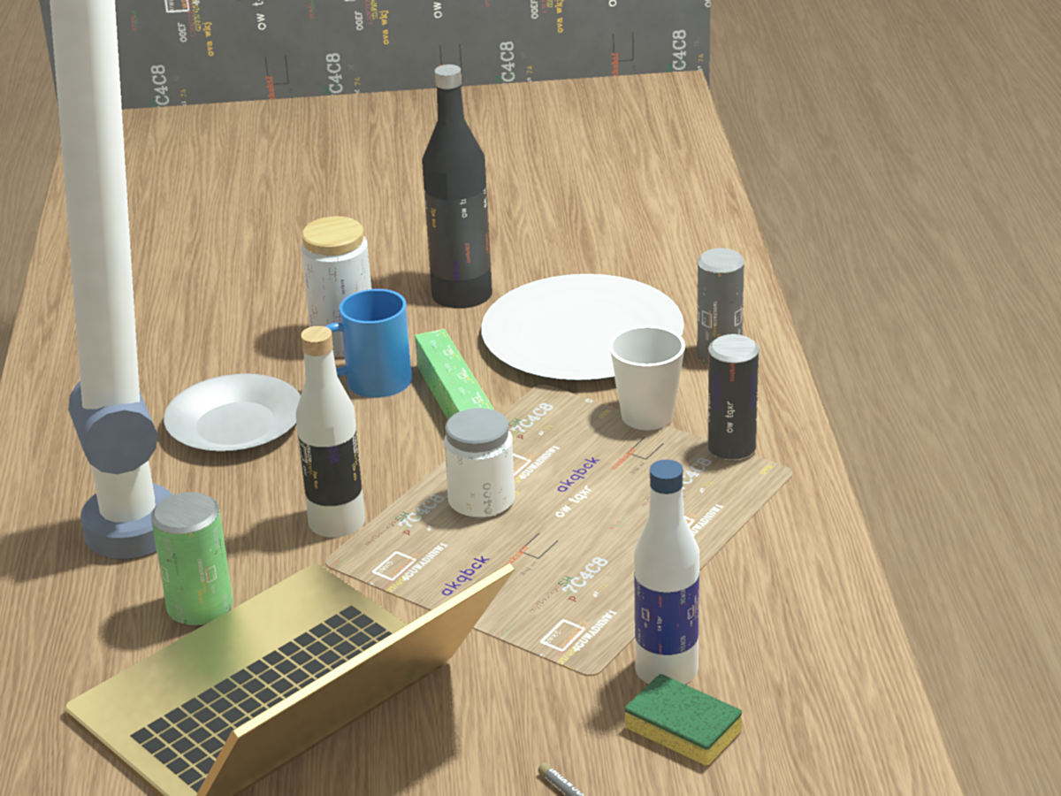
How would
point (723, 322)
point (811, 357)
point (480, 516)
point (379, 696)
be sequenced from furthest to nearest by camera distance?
point (811, 357) → point (723, 322) → point (480, 516) → point (379, 696)

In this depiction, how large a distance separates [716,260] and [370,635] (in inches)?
24.93

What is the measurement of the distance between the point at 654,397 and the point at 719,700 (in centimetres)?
47.4

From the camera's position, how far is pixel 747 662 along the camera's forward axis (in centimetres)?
198.0

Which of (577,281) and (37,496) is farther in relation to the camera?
(577,281)

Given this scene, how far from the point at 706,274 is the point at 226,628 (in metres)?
0.69

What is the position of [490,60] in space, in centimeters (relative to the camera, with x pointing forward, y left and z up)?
(307.6, 6.0, 50.0)

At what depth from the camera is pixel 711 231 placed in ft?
8.84

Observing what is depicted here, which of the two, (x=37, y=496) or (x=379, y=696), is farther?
(x=37, y=496)

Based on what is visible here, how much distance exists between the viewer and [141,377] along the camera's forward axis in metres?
2.45

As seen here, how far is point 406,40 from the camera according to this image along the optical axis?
3.05m

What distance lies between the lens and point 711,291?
7.745 ft

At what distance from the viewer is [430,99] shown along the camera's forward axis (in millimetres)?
3061

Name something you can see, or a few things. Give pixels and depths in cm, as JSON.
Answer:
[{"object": "can", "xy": [732, 397], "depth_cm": 220.7}, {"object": "laptop", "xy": [260, 668], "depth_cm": 198.1}]

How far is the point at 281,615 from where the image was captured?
2048 mm

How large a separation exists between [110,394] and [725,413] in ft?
2.12

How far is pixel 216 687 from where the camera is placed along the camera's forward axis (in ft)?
6.43

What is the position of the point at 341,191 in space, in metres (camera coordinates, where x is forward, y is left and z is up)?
(2.826, 0.257, 0.281)
